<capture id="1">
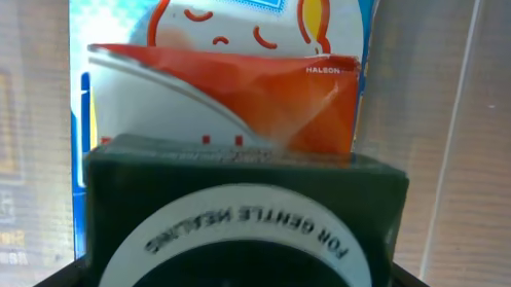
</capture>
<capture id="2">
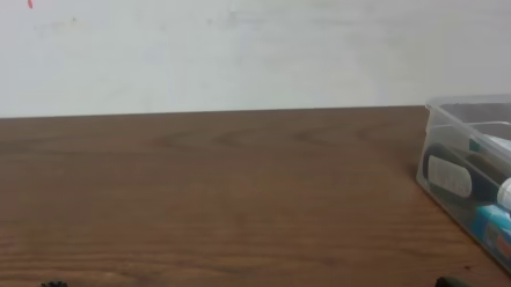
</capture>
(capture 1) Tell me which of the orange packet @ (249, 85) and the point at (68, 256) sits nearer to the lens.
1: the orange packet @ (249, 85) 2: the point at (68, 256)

1

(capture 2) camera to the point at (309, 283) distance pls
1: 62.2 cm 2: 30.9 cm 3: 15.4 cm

2

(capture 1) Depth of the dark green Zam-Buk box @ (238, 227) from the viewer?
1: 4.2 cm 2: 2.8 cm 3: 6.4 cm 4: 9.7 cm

3

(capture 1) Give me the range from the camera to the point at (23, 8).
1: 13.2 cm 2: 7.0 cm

1

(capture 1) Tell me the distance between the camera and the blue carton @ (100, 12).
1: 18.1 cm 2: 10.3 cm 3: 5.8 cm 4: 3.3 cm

2

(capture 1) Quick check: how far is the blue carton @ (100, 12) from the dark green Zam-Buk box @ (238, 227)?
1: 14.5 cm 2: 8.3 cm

2

